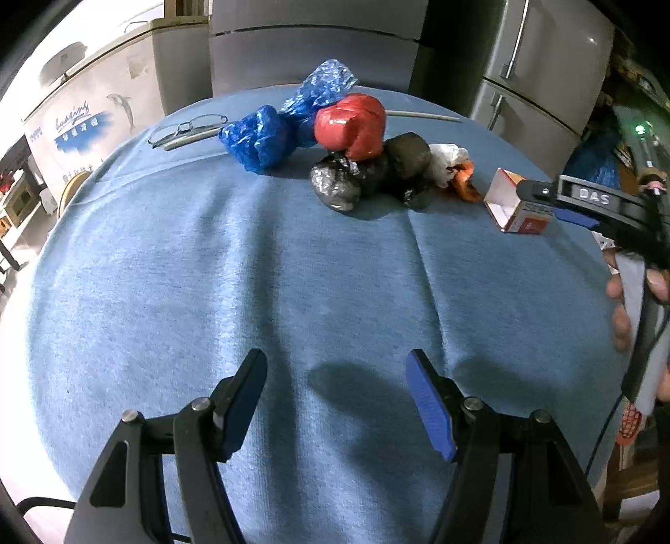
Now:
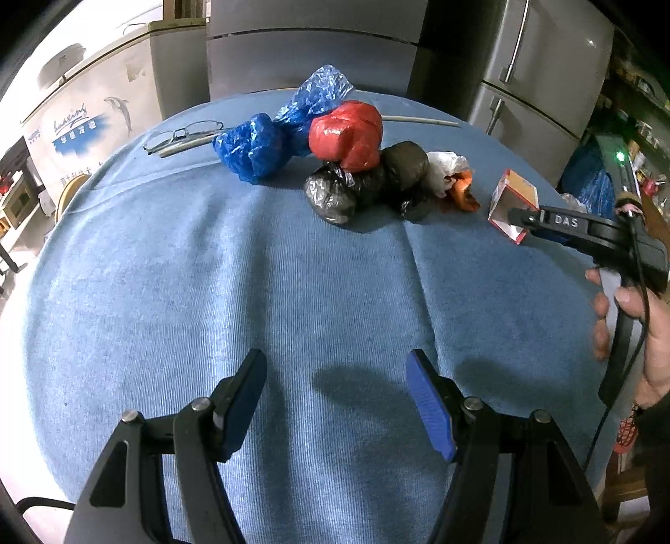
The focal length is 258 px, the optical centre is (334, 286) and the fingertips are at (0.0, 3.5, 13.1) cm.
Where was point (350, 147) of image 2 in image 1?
[355, 136]
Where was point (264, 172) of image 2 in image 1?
[269, 162]
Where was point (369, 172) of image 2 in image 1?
[373, 161]
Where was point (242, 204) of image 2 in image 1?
[248, 192]
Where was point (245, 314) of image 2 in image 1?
[252, 295]
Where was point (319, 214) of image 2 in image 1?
[324, 202]
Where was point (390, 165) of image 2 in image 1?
[394, 154]
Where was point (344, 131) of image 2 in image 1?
[350, 121]
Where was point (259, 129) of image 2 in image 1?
[265, 120]
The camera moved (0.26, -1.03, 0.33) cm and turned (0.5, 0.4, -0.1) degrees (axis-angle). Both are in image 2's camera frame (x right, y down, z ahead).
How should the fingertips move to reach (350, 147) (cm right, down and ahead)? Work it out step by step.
In image 1: (355, 136)
Lens distortion: too large to triangulate
Depth ~ 15.9 cm
Right of the camera ~ 1.2 cm
Down from the camera ~ -9.6 cm
From the fingertips = (right, down, depth) - fingertips = (1.2, -9.6, 15.9) - (0.0, 3.5, 13.1) = (1.2, -13.1, 2.8) cm
Between the fingers? no
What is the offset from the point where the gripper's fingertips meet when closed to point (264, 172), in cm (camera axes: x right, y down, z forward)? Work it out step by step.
In image 1: (269, 162)
Lens distortion: too large to triangulate
Depth ~ 21.2 cm
Right of the camera ~ -6.4 cm
Down from the camera ~ -10.4 cm
From the fingertips = (right, down, depth) - fingertips = (-6.4, -10.4, 21.2) - (0.0, 3.5, 13.1) = (-6.4, -13.9, 8.1) cm
Between the fingers? no
